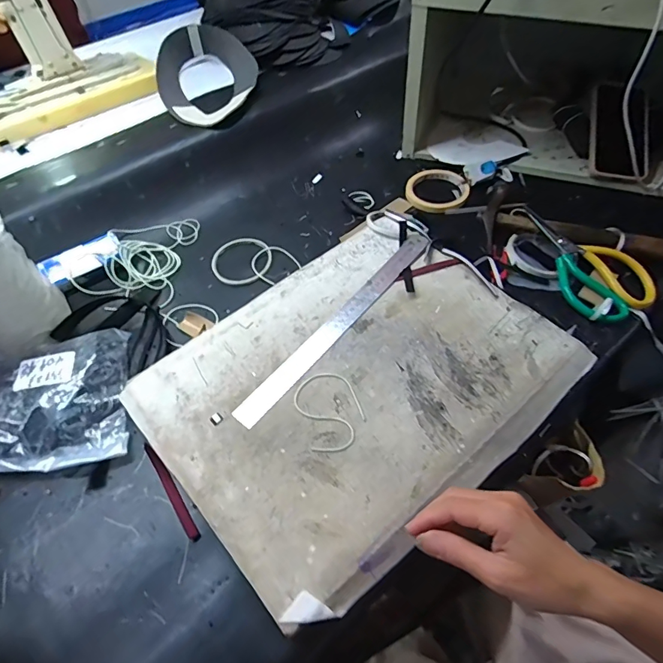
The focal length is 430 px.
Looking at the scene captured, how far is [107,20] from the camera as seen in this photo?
1.89 meters

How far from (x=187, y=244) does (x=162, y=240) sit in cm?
3.8

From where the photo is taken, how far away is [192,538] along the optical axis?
15.66 inches

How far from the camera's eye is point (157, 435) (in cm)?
43.3

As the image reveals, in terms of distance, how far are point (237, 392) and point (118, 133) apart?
1.641 feet

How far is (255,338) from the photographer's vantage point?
1.627 ft

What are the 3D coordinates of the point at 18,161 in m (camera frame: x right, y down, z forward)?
(-0.482, -0.262, 0.667)

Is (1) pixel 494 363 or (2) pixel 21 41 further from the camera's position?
(2) pixel 21 41

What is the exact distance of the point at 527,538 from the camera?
298 millimetres

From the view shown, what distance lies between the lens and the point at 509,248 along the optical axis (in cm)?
57.9

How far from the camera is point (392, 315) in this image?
0.50 meters

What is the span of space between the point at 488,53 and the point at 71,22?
3.269ft

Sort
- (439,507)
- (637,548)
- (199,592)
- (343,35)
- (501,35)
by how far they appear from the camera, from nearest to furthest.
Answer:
(439,507) → (199,592) → (501,35) → (343,35) → (637,548)

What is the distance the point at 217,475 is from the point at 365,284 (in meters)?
0.27

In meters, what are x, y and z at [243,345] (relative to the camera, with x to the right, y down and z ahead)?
(-0.100, 0.016, 0.491)

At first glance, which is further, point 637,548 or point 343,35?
point 637,548

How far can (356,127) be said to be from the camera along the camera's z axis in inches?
30.39

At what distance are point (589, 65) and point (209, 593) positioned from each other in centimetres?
88.1

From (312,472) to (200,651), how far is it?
0.535ft

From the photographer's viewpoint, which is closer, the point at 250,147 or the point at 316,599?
the point at 316,599

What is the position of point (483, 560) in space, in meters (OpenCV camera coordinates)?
(0.107, 0.162, 0.305)

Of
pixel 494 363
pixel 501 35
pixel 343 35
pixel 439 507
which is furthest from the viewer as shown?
pixel 343 35

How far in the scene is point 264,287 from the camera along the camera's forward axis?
1.895 feet
